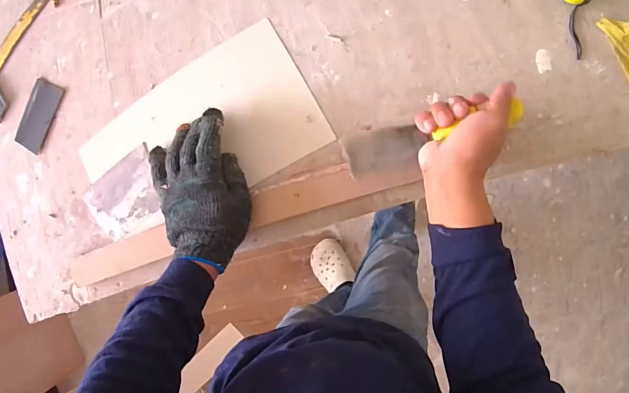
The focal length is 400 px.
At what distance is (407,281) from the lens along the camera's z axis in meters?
0.686

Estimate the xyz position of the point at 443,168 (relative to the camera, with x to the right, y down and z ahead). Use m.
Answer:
(0.122, -0.029, 0.365)

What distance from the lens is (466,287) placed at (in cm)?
34.0

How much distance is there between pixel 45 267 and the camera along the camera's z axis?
51.6 centimetres

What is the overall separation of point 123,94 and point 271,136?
22.8 centimetres

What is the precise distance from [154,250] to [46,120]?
11.21 inches

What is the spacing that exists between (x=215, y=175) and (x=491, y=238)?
288 mm

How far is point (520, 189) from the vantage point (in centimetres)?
120.3

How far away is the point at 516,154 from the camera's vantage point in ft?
1.459

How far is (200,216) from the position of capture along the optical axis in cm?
41.0

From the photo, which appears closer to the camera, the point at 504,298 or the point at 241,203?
the point at 504,298

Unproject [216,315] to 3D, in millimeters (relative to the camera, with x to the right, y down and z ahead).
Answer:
(-346, 401, 1303)

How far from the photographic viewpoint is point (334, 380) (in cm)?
30.2

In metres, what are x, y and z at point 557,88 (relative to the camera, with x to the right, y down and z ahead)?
(0.313, -0.156, 0.441)

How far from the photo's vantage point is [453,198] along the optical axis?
359 mm

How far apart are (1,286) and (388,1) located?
1578mm

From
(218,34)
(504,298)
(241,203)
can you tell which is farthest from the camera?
(218,34)

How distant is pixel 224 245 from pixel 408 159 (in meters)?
0.213

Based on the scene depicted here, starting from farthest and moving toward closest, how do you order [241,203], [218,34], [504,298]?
[218,34]
[241,203]
[504,298]

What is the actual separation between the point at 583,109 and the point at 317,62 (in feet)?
1.164

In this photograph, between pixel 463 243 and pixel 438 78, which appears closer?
pixel 463 243

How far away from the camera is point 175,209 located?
1.388 feet

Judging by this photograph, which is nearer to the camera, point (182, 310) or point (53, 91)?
point (182, 310)
